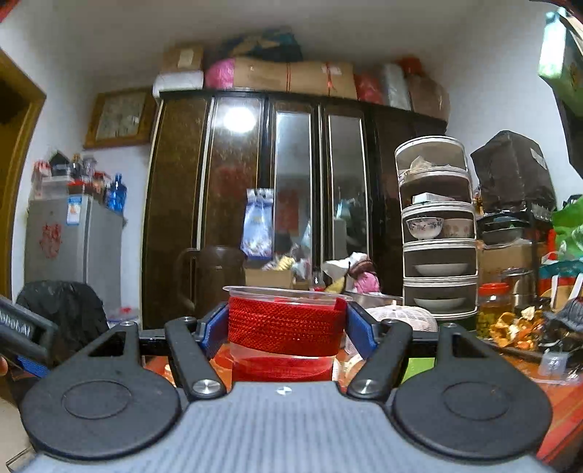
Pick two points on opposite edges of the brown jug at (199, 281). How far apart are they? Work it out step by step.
Physical span ≈ 19.8 cm
Edges: (174, 281), (245, 281)
Apparent span = 245 − 174 = 71 px
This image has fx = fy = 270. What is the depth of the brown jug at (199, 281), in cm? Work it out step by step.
Depth = focal length × physical span ÷ apparent span = 270 × 19.8 ÷ 71 = 75.3 cm
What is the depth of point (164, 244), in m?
1.311
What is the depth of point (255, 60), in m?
1.499
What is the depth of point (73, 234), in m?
1.140
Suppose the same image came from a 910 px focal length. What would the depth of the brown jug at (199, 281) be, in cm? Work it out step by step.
Depth = focal length × physical span ÷ apparent span = 910 × 19.8 ÷ 71 = 253.8 cm
